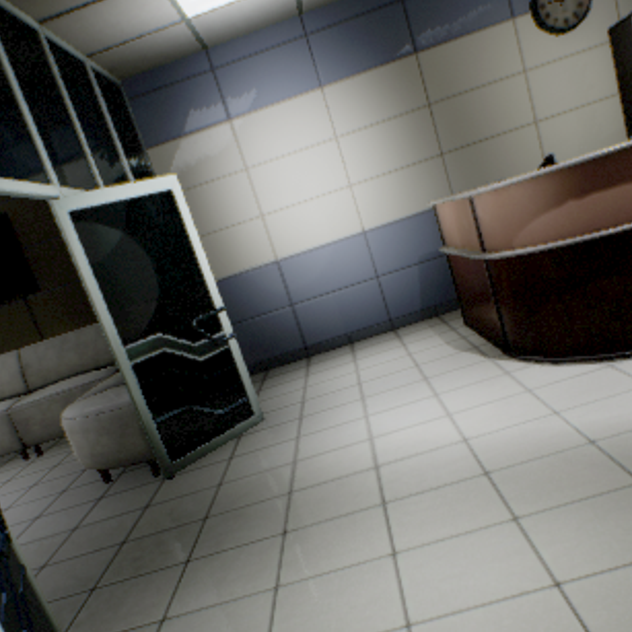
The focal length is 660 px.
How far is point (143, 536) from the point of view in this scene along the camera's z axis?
142 inches

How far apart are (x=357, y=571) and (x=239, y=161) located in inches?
218

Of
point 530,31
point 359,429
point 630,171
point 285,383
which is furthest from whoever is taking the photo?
point 530,31

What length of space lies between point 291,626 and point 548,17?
6.65 m

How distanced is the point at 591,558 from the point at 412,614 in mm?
626

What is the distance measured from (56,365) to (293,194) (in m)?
3.19

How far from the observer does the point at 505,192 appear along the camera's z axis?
14.0 feet

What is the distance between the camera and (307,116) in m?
7.22

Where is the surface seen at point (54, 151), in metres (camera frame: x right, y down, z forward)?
(-1.75, -1.06, 4.67)

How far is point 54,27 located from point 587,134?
512 centimetres

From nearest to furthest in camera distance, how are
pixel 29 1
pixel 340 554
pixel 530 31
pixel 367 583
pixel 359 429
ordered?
pixel 367 583 < pixel 340 554 < pixel 359 429 < pixel 29 1 < pixel 530 31

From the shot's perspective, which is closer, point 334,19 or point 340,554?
point 340,554

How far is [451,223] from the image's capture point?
224 inches

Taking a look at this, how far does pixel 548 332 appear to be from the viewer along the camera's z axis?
4293mm

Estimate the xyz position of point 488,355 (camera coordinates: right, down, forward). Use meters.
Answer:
(1.34, 0.33, 5.08)

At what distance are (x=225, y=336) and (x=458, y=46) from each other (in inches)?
160

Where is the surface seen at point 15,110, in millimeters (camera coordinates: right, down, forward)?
(-1820, -1203, 4272)

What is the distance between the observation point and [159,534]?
3562 millimetres

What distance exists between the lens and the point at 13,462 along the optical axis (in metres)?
7.06

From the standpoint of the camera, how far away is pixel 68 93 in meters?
5.45

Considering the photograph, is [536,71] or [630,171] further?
[536,71]

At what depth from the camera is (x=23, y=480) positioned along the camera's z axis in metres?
6.00

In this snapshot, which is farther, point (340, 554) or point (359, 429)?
point (359, 429)
